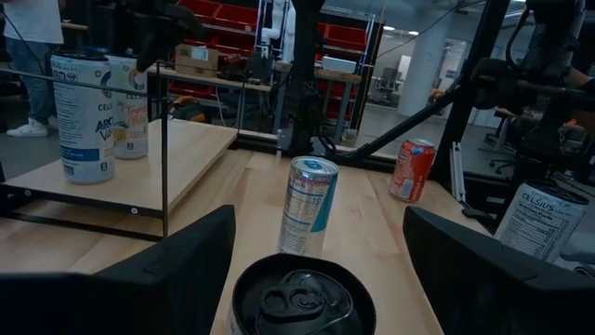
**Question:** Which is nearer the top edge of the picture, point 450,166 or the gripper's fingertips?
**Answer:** Point 450,166 is nearer the top of the picture than the gripper's fingertips.

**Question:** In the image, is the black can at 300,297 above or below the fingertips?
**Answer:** In the image, the black can at 300,297 is below the fingertips.

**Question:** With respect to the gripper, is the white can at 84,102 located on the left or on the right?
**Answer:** The lateral correction needed for the white can at 84,102 is to the left.

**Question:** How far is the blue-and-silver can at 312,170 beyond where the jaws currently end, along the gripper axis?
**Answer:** The approach depth from the fingertips to the blue-and-silver can at 312,170 is about 19.3 cm.

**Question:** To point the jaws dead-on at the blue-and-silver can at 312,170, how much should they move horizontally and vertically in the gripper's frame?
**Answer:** Aligning the claw with the blue-and-silver can at 312,170 in the end effector's frame takes 0.3 cm to the right and 5.0 cm down.

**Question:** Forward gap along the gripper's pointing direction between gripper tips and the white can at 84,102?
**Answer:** Looking down the gripper's axis, the fingertips are behind the white can at 84,102 by 24.8 cm.

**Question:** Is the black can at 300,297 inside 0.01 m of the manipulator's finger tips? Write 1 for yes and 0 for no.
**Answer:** 0

